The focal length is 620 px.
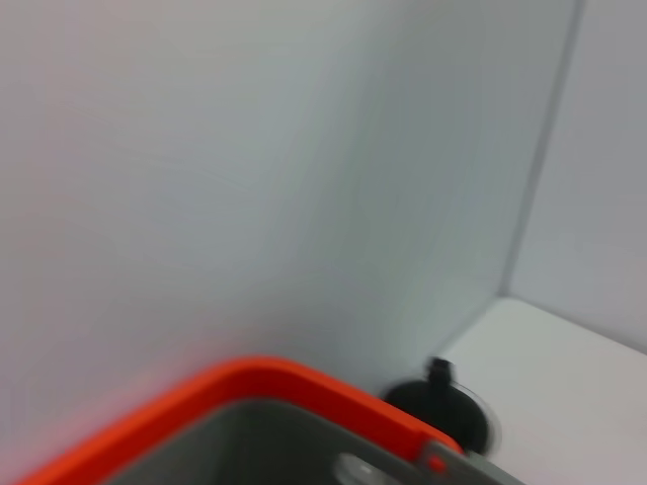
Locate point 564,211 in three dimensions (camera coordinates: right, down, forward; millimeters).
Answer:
(283, -37, 733)

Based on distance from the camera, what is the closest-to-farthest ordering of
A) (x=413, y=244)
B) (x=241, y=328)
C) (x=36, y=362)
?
(x=36, y=362)
(x=241, y=328)
(x=413, y=244)

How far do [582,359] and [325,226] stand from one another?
0.44 metres

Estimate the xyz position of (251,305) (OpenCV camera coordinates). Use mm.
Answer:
(-44, 38, 376)

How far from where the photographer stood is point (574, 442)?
1.962 ft

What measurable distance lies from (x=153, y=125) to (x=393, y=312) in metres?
0.34

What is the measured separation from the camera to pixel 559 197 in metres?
0.73

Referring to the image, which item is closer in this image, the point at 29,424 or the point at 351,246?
the point at 29,424

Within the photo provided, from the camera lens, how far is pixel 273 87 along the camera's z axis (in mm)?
321

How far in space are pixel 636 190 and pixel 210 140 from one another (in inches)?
21.79

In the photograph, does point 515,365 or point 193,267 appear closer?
point 193,267

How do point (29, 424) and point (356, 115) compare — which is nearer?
point (29, 424)

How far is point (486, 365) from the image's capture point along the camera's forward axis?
68.4 centimetres

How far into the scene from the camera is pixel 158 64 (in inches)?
10.19

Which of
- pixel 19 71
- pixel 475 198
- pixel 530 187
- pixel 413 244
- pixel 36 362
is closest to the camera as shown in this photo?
pixel 19 71

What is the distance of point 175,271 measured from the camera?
311 mm

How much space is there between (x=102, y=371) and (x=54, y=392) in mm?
25

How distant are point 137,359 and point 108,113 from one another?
0.13 meters

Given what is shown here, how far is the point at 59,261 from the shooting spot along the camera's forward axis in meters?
0.26

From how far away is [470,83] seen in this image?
20.20 inches

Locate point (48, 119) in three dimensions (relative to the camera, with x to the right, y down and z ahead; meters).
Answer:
(-0.102, -0.045, 0.229)

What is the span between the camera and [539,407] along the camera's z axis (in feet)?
2.08

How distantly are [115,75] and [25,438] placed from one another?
0.16 m
